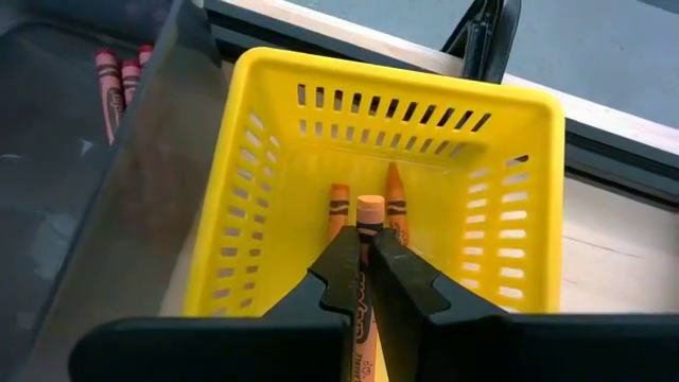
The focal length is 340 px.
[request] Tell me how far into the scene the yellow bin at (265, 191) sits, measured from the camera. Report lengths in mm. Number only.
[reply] 148
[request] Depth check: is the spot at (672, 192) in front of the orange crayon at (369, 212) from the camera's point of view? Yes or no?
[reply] No
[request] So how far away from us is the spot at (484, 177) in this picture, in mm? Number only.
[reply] 152
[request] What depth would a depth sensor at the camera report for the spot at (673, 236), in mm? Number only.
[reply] 169
